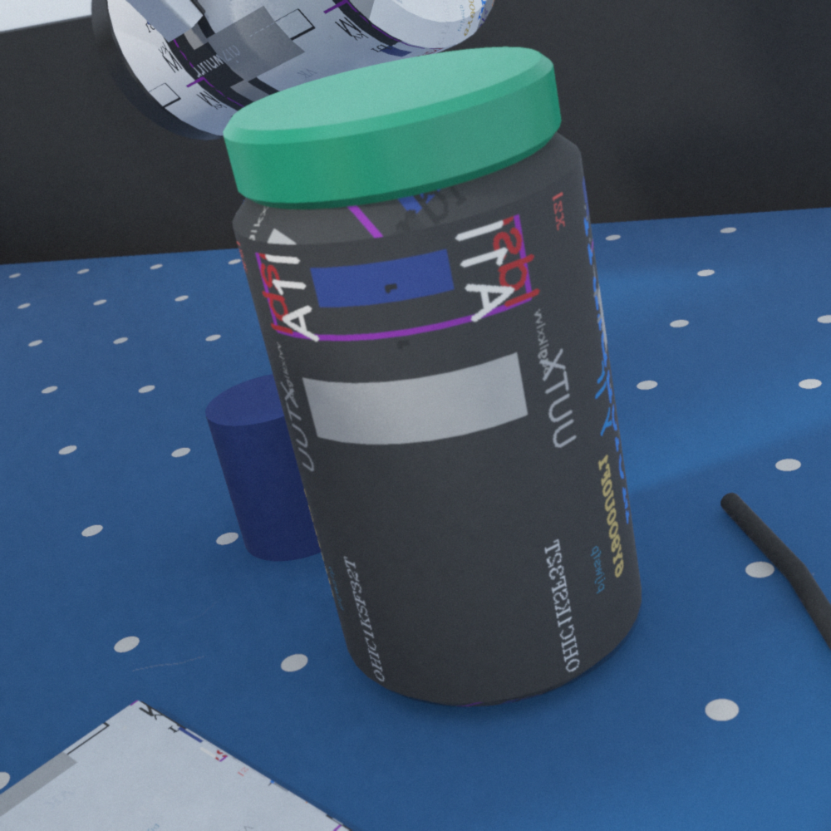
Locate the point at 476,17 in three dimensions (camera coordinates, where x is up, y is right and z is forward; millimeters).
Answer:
(126, 19, 373)

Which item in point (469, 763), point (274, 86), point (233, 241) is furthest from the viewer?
point (233, 241)

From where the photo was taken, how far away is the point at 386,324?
21.7 centimetres

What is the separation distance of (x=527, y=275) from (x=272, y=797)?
0.371 ft

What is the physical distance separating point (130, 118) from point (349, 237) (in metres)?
0.507

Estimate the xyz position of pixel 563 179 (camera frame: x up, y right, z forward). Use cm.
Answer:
(4.4, 2.8, 22.2)

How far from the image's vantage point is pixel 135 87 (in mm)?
423

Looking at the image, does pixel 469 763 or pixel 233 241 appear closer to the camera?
pixel 469 763

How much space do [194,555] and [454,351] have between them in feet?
0.518

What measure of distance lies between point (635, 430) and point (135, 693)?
0.169 m

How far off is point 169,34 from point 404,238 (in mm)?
200

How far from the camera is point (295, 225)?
0.218 meters

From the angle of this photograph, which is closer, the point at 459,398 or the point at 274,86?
the point at 459,398

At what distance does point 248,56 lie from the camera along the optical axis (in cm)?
37.9

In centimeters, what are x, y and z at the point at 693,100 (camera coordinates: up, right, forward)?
(14.6, 12.9, 54.8)

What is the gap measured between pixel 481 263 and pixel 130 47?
0.242m

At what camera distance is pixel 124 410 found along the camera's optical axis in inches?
18.33

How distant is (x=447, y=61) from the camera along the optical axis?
246 mm

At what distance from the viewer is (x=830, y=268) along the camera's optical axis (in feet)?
1.487

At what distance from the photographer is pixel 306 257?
0.217 metres

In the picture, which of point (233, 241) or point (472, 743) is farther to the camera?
point (233, 241)

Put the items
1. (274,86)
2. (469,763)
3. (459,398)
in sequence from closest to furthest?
(459,398) → (469,763) → (274,86)

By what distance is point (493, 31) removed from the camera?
0.570m
